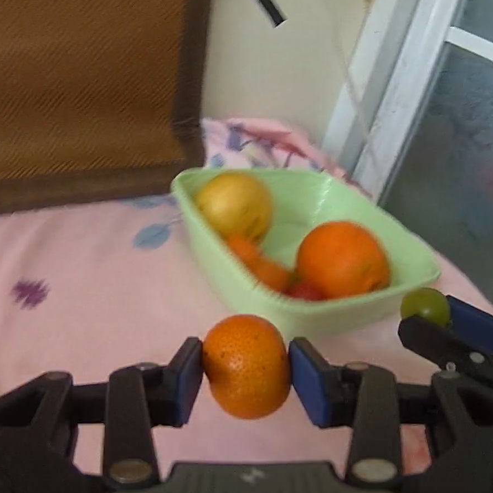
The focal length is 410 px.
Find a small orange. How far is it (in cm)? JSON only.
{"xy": [246, 366], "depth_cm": 13.3}
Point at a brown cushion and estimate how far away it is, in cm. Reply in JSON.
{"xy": [31, 47], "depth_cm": 31.2}
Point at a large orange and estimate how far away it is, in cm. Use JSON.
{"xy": [342, 259], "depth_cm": 26.0}
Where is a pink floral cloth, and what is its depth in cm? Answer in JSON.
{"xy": [48, 270], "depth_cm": 26.6}
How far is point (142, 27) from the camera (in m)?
0.360
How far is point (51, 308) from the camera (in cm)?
24.0
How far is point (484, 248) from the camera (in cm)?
48.1
